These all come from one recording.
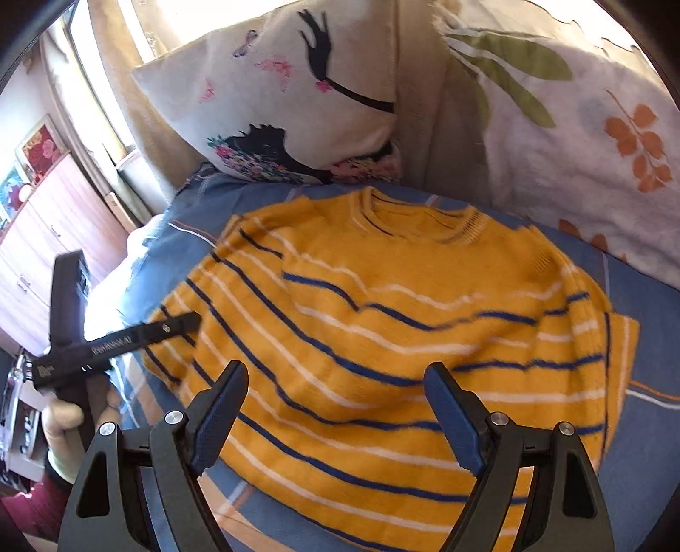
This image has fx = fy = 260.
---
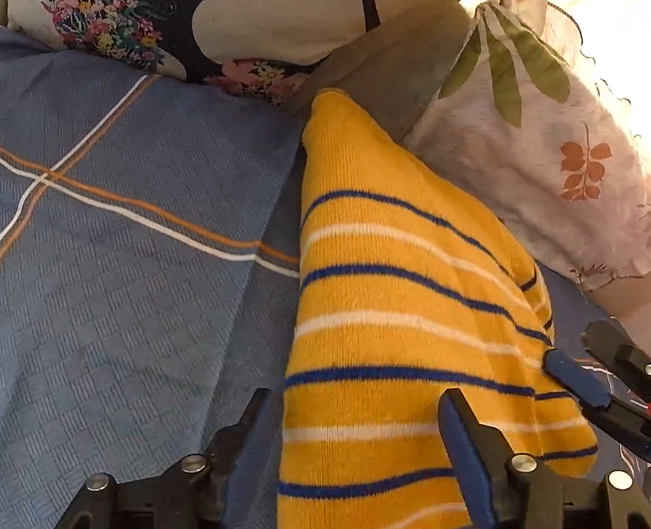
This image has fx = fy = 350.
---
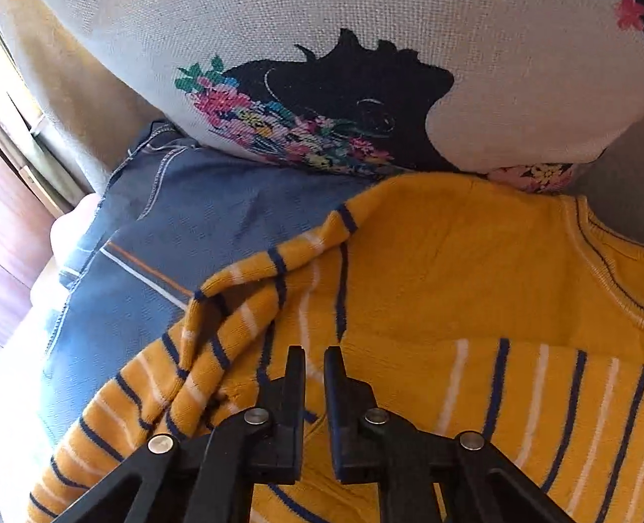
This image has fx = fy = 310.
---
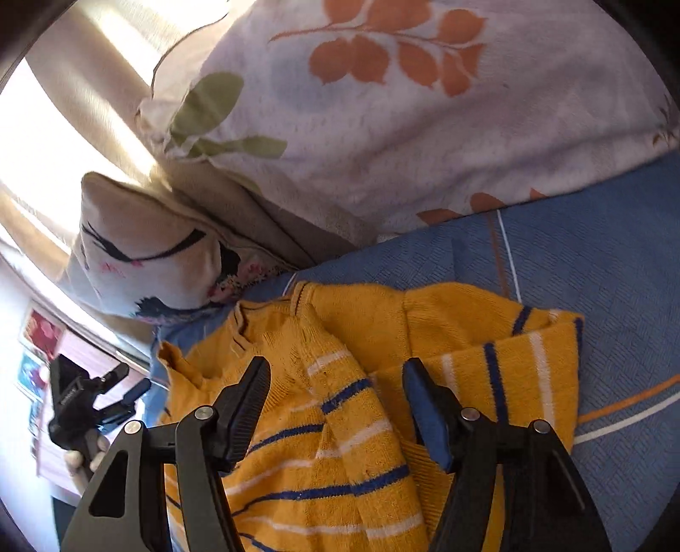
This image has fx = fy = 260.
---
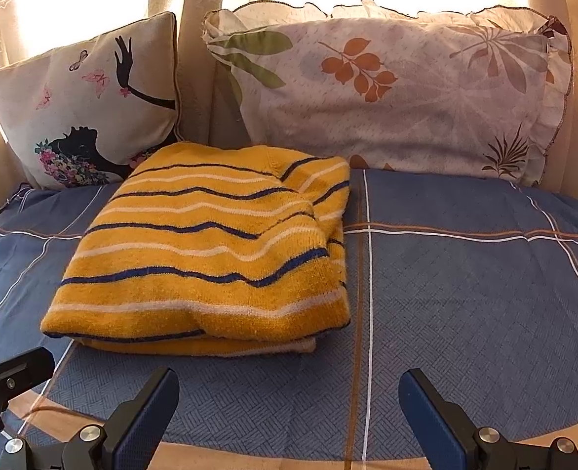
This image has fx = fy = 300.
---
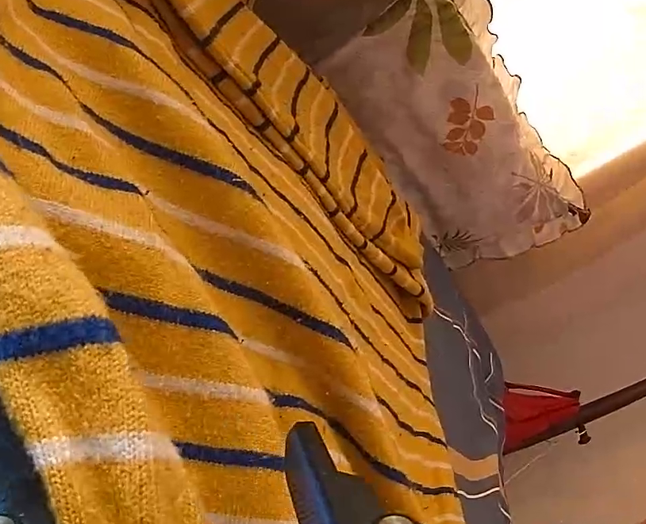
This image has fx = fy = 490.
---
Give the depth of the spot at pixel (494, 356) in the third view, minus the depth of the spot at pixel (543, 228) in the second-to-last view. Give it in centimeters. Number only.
-13.4
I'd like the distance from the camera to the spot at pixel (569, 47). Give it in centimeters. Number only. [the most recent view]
57.0
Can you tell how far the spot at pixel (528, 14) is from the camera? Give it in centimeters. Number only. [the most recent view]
52.6
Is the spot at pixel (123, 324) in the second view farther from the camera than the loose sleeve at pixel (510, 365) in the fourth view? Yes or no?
Yes
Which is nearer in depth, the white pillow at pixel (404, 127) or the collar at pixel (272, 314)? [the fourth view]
white pillow
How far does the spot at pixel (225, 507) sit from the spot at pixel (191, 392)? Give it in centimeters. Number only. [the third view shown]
9.5
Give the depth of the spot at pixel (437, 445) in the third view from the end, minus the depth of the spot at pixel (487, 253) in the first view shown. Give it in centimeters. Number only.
-10.8
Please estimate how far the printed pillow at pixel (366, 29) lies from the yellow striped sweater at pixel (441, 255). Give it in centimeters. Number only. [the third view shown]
11.4
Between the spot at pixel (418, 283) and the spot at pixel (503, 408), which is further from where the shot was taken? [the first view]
spot at pixel (418, 283)
